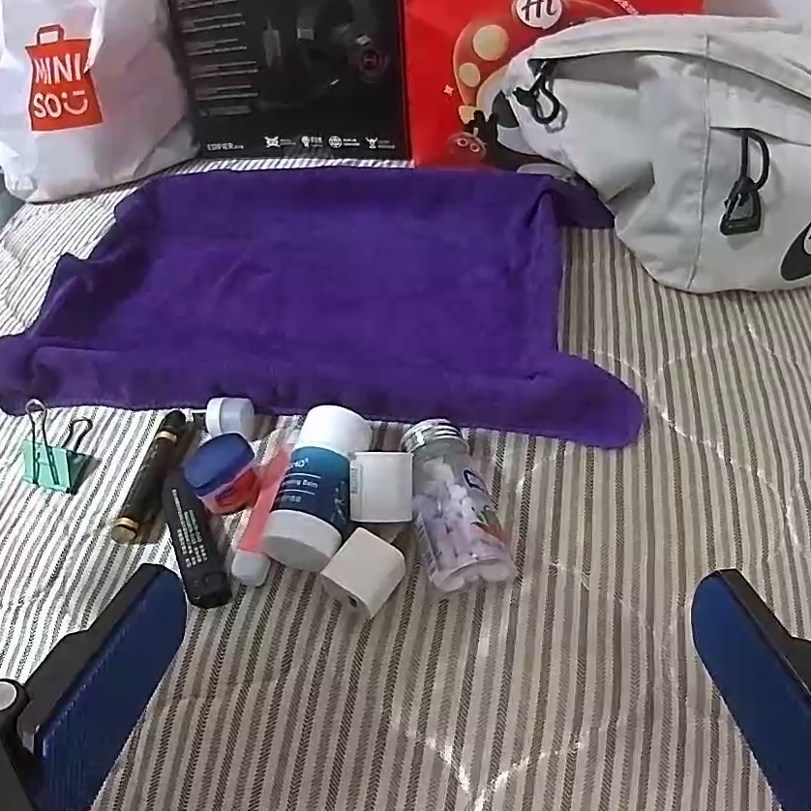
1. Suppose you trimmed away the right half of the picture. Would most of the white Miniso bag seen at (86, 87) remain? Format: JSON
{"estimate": "yes"}
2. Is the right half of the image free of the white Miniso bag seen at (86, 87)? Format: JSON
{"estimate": "yes"}
